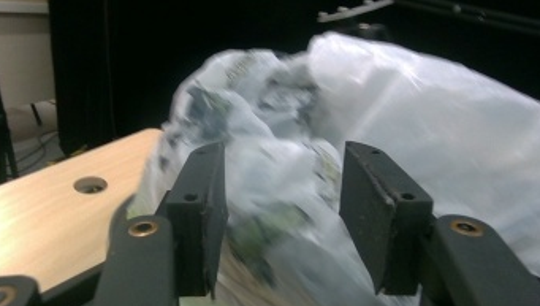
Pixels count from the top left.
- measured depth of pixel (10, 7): 1331 millimeters
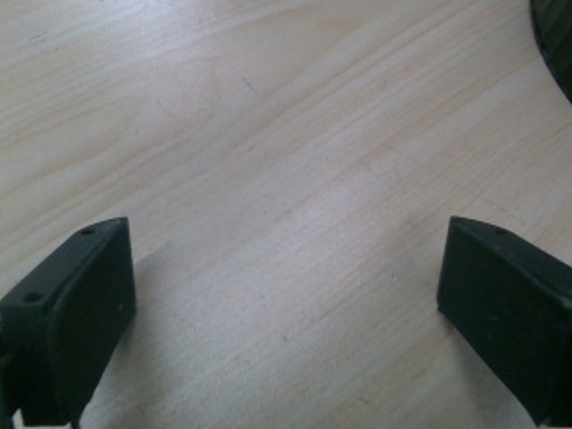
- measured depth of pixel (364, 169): 135 millimeters
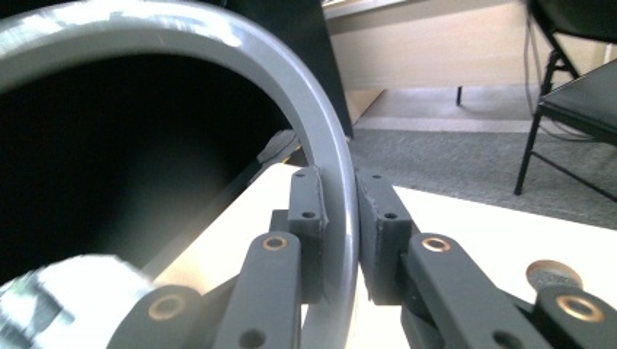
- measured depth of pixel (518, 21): 1176 millimeters
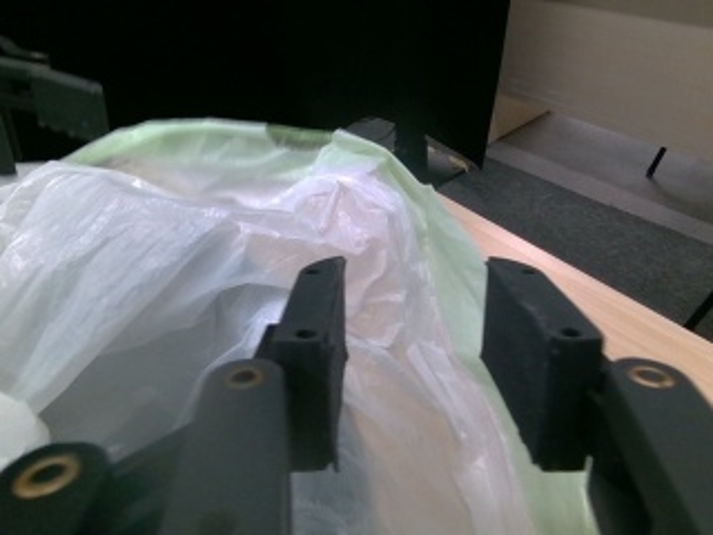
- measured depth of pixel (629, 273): 1390 millimeters
